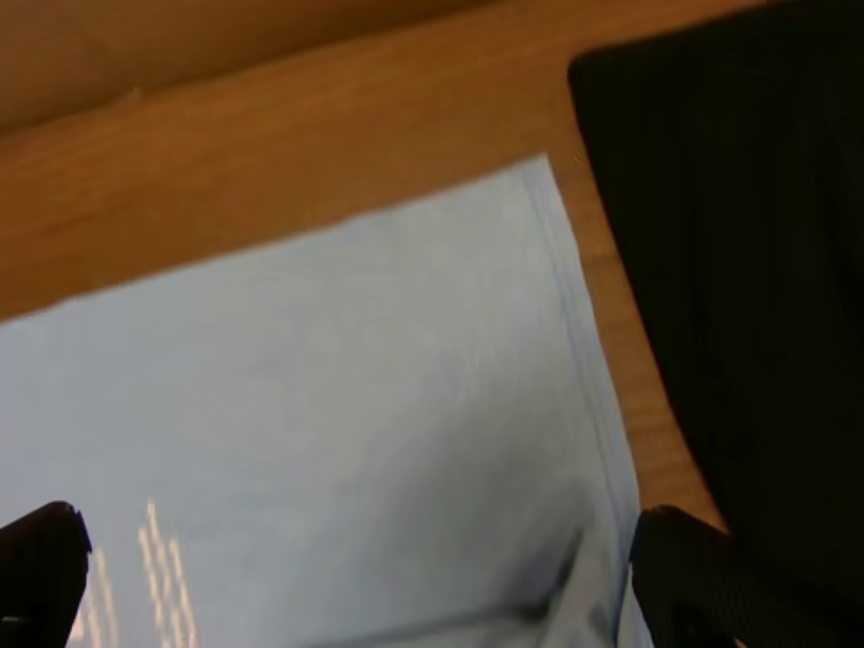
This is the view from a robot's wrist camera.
In the gripper's frame of reference, is the black cloth at pixel (756, 116) up or down from the jaws' axis, and how much? up: 43 millimetres
What is the projected distance from the fingertips to the black cloth at pixel (756, 116) along the approach direction? approximately 257 millimetres
Does the black cloth at pixel (756, 116) lie on the left-hand or right-hand side of the gripper? right
